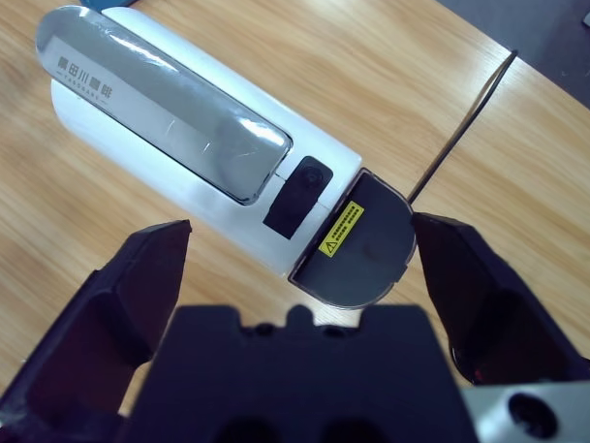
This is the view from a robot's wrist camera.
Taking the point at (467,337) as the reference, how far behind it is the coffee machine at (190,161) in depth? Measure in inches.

3.6 inches

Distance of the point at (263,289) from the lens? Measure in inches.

15.0 inches

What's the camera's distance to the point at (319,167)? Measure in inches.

6.7 inches

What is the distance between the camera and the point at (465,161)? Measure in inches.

15.4 inches

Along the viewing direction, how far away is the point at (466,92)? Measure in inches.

15.7 inches

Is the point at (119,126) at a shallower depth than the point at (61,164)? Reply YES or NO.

YES

